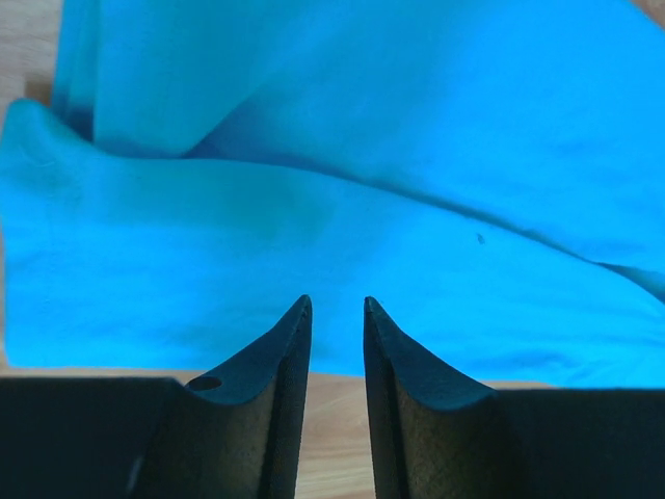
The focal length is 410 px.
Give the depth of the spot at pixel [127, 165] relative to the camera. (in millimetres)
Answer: 127 millimetres
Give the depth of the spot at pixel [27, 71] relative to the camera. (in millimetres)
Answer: 112 millimetres
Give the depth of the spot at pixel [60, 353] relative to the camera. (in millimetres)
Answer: 161 millimetres
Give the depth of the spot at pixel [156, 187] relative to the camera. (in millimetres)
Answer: 133 millimetres
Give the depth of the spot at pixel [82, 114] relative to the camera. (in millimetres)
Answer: 118 millimetres
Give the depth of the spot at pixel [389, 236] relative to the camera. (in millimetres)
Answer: 180 millimetres
